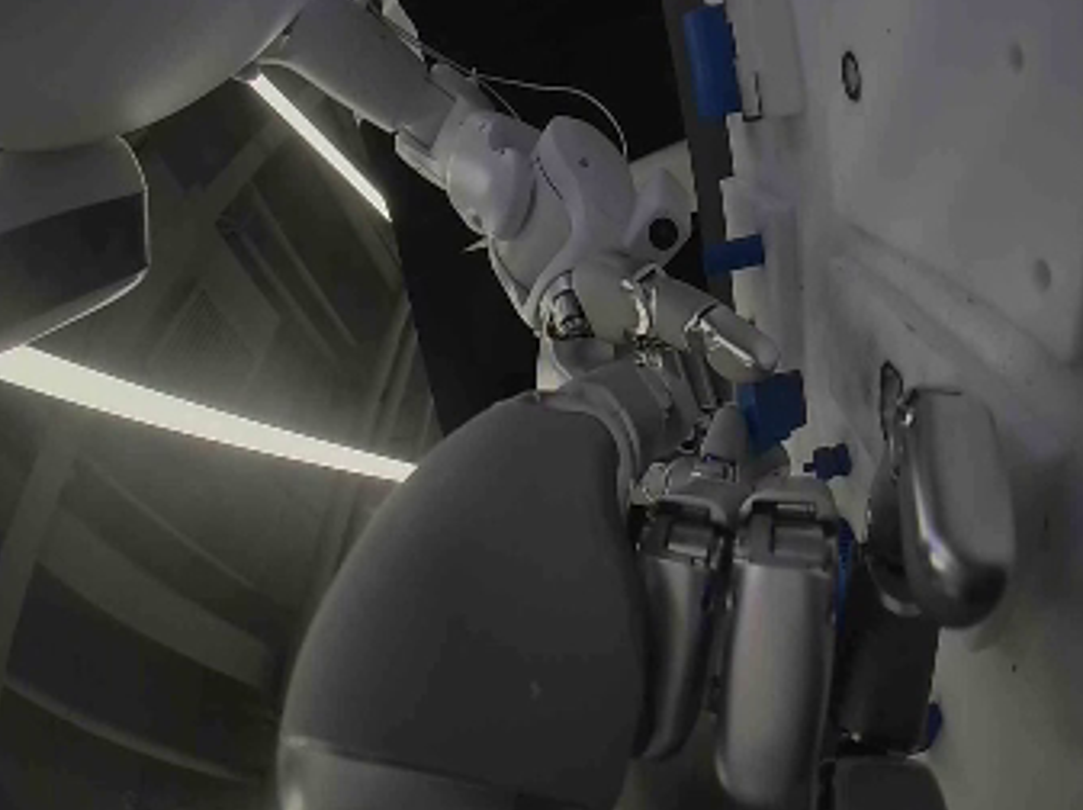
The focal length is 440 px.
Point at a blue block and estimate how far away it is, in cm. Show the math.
Pixel: (708, 33)
Endpoints: (703, 7), (722, 118)
Apparent size = √((722 - 703)² + (118 - 7)²) = 113 px
Real size ≈ 5.4 cm
Distance = focal length · real size / apparent size = 440 · 5.4 / 113 = 21.0 cm
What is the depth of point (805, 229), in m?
0.19
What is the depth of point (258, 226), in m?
1.95
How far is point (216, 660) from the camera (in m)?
1.73
